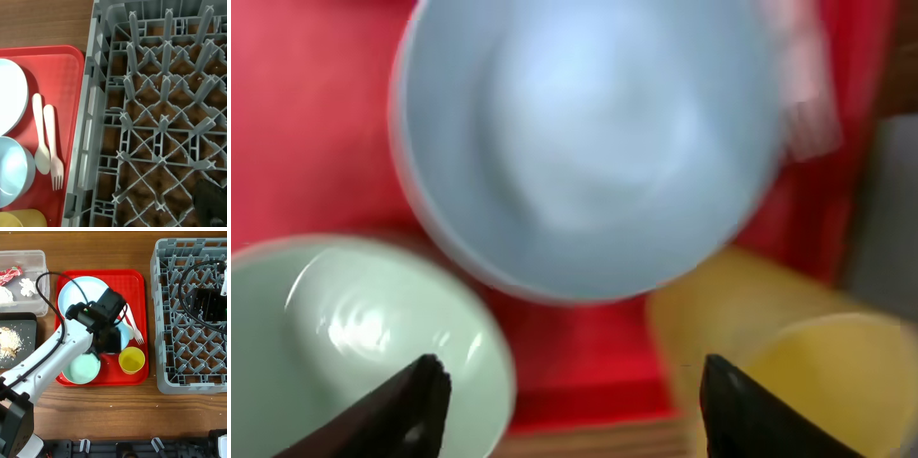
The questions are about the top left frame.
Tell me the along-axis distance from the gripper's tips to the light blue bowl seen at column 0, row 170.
238 millimeters
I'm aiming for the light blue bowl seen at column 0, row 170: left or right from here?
left
